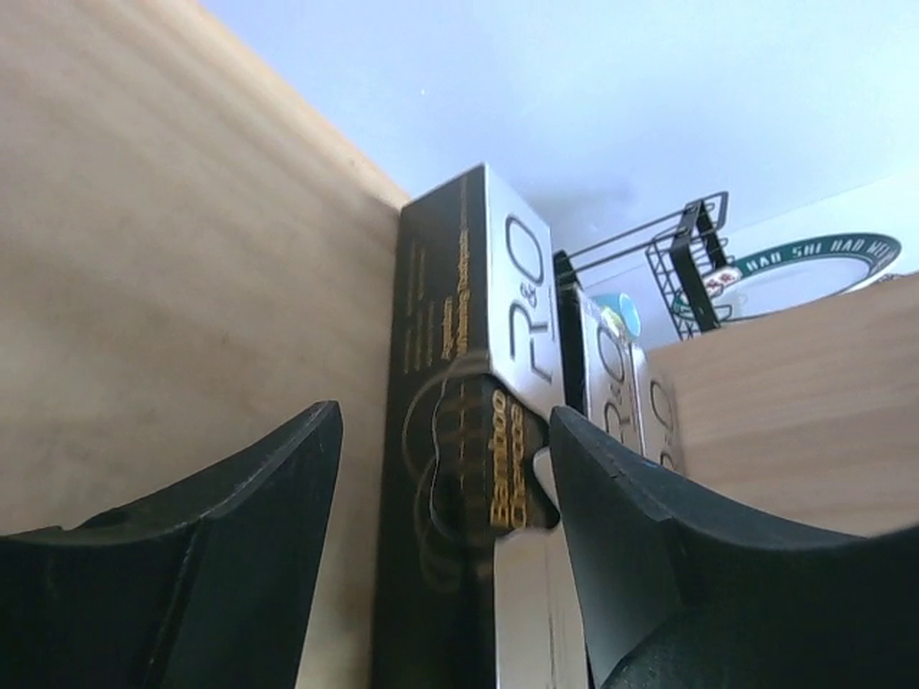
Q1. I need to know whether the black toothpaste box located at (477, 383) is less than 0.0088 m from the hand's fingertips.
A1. no

